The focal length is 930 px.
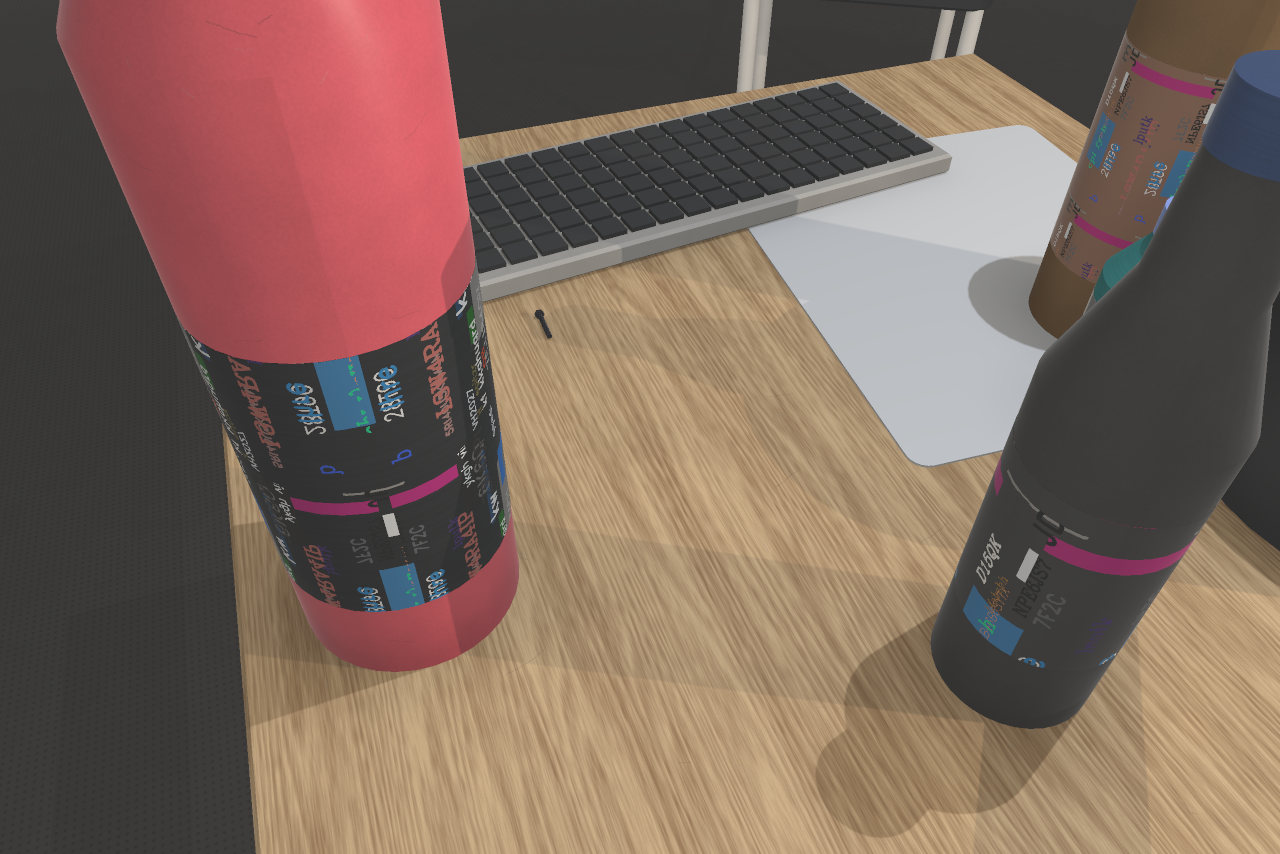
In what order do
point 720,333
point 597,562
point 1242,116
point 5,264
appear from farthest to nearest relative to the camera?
point 5,264 → point 720,333 → point 597,562 → point 1242,116

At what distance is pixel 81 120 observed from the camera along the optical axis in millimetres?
2196

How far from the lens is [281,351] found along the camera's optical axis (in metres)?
0.24

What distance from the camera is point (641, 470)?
43.3 cm

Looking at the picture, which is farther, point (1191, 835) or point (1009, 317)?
point (1009, 317)

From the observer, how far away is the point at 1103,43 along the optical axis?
254.8 centimetres

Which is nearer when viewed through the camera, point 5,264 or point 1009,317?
point 1009,317

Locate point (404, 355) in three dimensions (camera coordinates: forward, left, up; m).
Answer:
(0.259, 0.066, 0.020)

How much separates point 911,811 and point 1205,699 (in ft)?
0.42

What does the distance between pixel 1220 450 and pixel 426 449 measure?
222 millimetres

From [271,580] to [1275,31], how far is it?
46.5cm

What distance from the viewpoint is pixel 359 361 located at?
9.93 inches

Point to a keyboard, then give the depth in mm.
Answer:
(682, 183), 585 mm

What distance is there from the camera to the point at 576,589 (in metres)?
0.38

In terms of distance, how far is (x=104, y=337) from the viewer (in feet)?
5.30

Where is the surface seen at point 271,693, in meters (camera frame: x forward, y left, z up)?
(0.350, 0.139, -0.100)

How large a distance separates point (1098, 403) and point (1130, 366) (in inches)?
0.51

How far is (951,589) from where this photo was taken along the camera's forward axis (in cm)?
34.3
